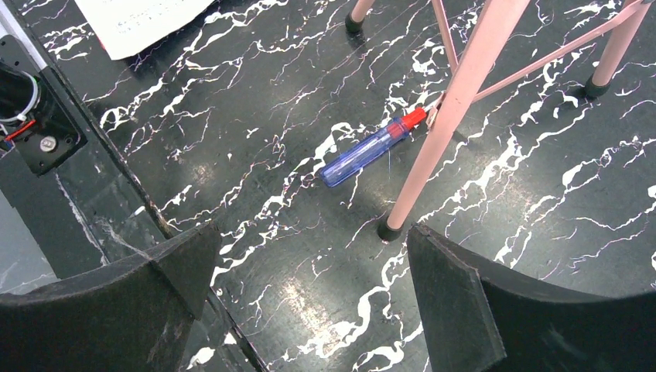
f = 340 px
**Question:** Need to know the nearer one: the spot at pixel (511, 319) or the spot at pixel (99, 229).
**Answer:** The spot at pixel (511, 319)

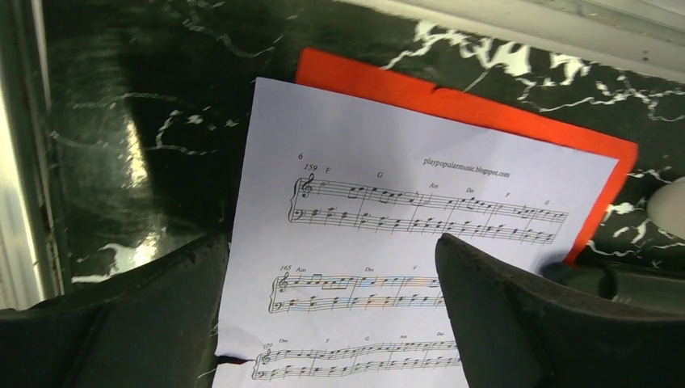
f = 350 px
**Question:** Need to know the nearer one: the spot at pixel (114, 352) or the spot at pixel (287, 61).
**Answer:** The spot at pixel (114, 352)

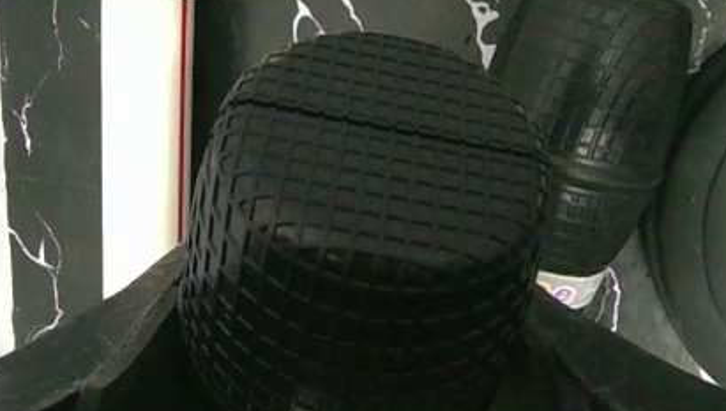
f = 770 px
**Question:** Need to know the nearer one: the spot at pixel (223, 341) or the spot at pixel (721, 193).
**Answer:** The spot at pixel (223, 341)

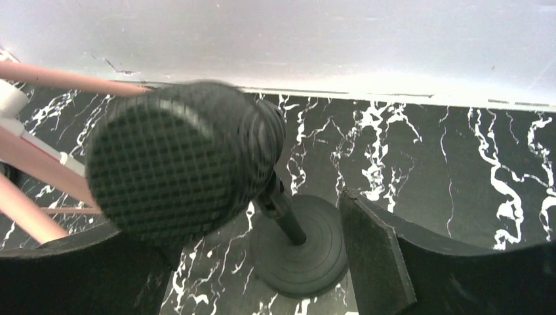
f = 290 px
**Question:** Need to know the nearer one: the spot at pixel (187, 205) or the spot at pixel (400, 24).
**Answer:** The spot at pixel (187, 205)

